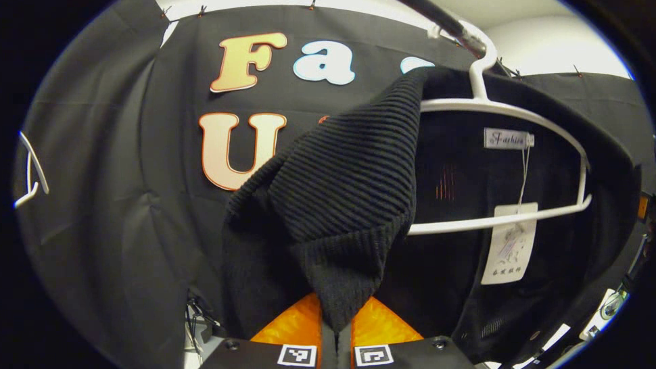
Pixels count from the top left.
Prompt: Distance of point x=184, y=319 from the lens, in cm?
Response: Close to 70.7cm.

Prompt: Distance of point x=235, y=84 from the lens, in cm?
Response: Close to 73.1cm.

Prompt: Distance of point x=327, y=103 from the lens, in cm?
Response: Close to 77.8cm.

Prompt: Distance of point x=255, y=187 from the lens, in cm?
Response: Close to 11.7cm.

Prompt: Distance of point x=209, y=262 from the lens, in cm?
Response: Close to 86.5cm.

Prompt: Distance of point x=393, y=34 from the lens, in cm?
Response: Close to 79.3cm.

